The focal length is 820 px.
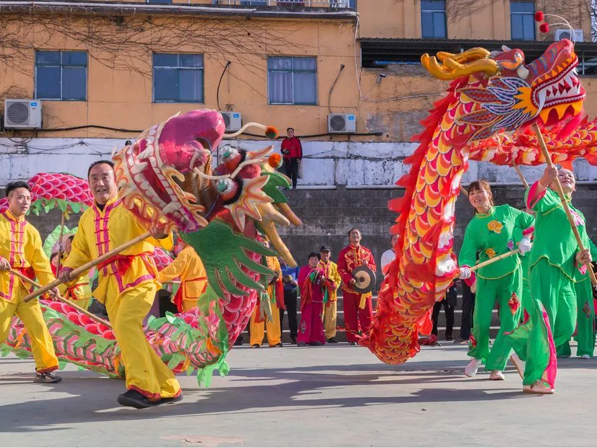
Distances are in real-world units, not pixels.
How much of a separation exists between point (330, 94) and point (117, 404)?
58.5 feet

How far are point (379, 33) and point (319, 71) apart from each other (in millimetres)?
3471

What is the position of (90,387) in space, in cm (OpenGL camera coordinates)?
(-171, -135, -672)

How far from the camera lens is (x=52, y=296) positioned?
6995mm

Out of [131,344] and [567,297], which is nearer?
[131,344]

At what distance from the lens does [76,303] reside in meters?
8.46

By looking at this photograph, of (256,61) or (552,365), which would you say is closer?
(552,365)

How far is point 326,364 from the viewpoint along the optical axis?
8966mm

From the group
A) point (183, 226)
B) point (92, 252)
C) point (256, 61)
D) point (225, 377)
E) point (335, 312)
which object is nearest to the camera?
point (183, 226)

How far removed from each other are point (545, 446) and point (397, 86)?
19.6 meters

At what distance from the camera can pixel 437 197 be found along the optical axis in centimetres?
572

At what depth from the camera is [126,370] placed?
532cm

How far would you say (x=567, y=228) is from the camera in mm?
6844

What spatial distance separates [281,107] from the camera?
2248cm

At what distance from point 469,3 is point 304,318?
1613 centimetres

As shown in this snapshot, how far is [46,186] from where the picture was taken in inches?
312

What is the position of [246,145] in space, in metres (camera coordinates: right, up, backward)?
(-1.34, 2.04, -21.19)

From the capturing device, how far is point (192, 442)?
4.22 m

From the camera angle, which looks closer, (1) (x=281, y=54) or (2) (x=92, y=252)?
(2) (x=92, y=252)

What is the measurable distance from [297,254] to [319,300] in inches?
128

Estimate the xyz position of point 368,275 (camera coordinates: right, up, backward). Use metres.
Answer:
(0.95, -0.70, -11.12)

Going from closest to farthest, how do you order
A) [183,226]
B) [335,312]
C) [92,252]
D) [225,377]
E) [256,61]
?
[183,226] < [92,252] < [225,377] < [335,312] < [256,61]

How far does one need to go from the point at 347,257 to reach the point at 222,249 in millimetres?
7170
